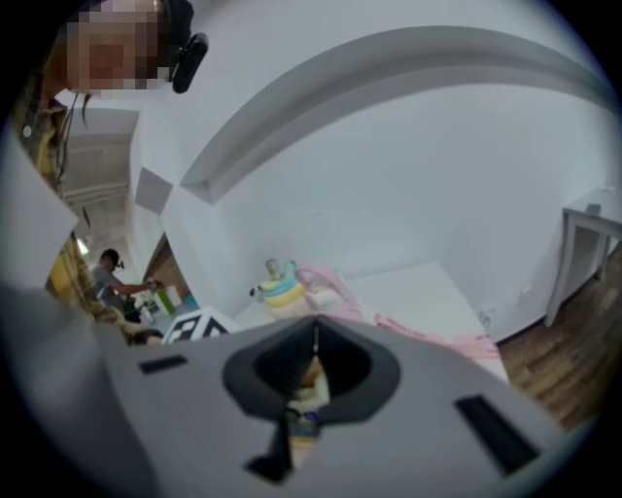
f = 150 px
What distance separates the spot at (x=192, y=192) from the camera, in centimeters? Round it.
Estimated at 66 centimeters.
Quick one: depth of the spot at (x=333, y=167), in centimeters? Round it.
47 centimeters from the camera.
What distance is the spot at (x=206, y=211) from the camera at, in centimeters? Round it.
It's about 72 centimeters away.
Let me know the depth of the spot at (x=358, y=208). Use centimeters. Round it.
It's roughly 49 centimeters from the lens.
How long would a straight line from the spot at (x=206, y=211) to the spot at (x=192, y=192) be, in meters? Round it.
I get 0.14 meters.
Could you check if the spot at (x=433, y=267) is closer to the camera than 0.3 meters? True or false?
False.
